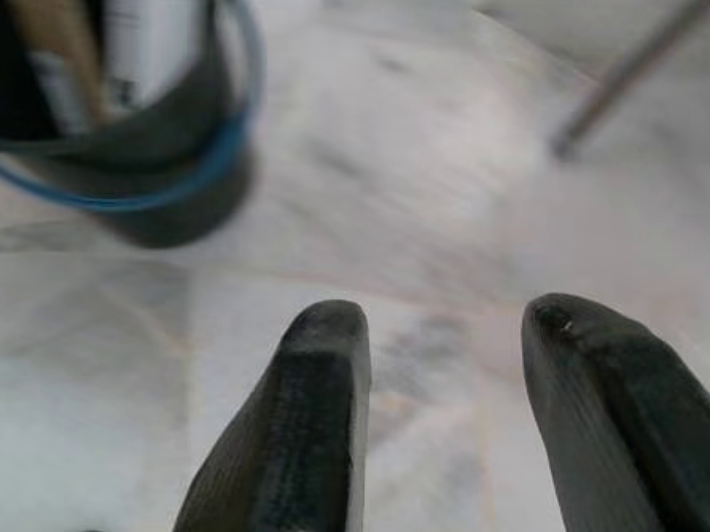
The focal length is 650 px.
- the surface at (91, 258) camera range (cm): 84.7
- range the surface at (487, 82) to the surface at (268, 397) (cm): 87.1
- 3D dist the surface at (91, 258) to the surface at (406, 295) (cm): 41.3
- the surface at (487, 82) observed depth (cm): 87.5
